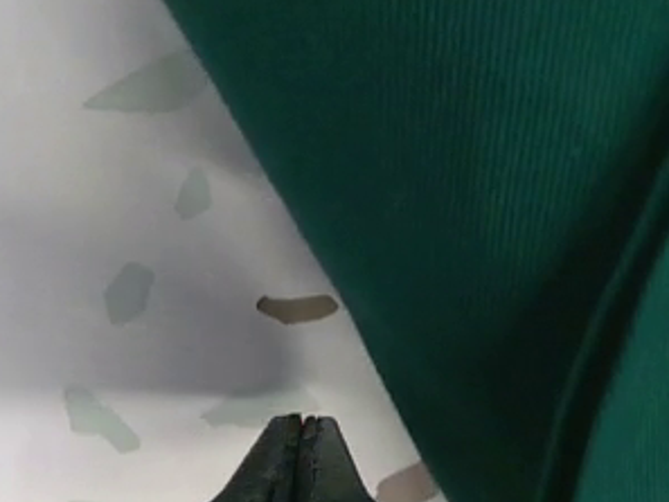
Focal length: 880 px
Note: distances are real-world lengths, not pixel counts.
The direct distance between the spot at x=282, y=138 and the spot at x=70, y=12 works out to 0.03m.
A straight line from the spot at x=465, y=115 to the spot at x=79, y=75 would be 0.05m long.
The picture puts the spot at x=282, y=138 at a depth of 0.13m.
